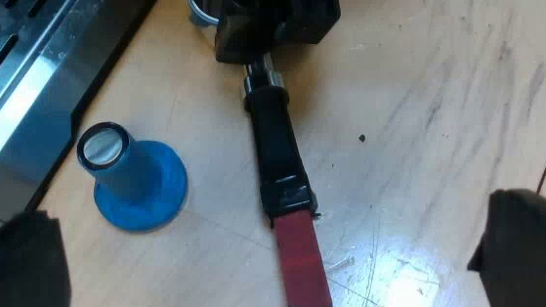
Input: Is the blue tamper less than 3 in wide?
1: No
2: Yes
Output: 2: Yes
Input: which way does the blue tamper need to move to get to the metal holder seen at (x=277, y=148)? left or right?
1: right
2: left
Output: 1: right
